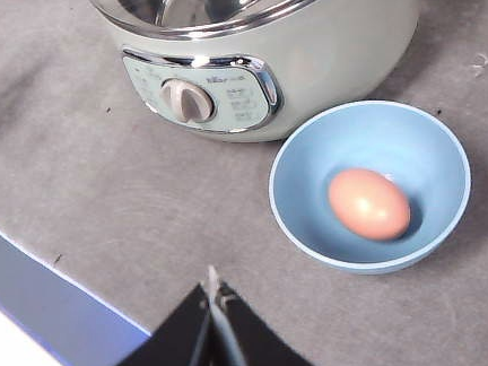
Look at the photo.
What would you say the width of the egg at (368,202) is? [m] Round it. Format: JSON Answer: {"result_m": 0.06}
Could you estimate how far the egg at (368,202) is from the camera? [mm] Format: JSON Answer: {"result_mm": 331}
